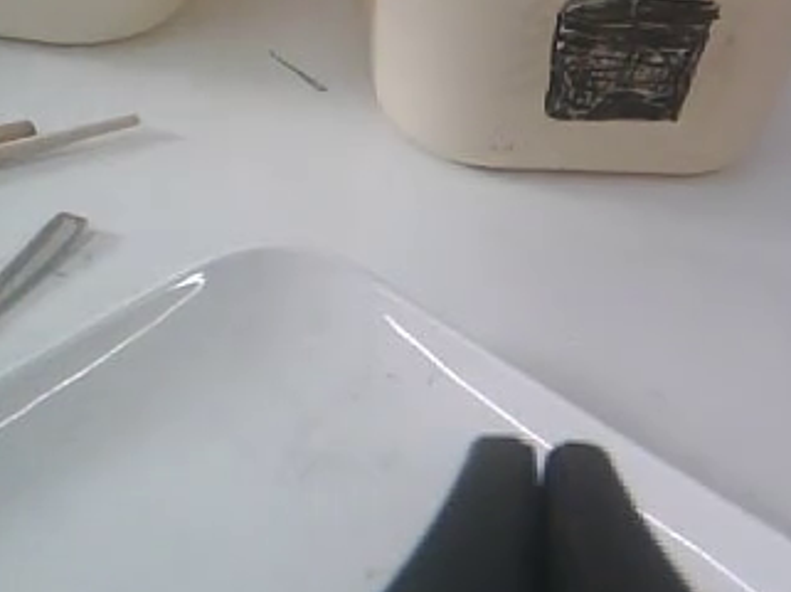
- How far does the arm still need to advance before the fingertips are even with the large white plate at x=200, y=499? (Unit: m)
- 0.152 metres
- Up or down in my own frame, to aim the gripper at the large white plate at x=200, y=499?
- down
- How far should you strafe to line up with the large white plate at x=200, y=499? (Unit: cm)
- left by 8.0 centimetres
